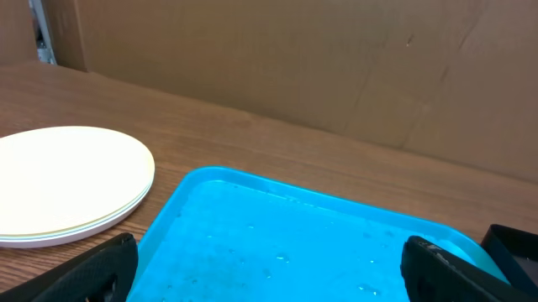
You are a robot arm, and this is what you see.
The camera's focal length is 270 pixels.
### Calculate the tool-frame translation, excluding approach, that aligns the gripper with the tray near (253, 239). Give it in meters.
In the end effector's frame, pointing the fingers straight at the tray near (253, 239) calls for a shift of 0.019 m to the left and 0.149 m down.

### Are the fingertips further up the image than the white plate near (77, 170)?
No.

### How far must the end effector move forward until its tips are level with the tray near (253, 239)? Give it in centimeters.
I'd say 15.8 cm.

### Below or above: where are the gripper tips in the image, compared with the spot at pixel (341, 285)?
In the image, the gripper tips are above the spot at pixel (341, 285).

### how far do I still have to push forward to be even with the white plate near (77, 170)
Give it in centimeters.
21.2 cm forward.

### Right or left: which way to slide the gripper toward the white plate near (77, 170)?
Left for the white plate near (77, 170).

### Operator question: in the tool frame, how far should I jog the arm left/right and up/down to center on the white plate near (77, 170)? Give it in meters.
Move 0.232 m to the left and 0.092 m down.

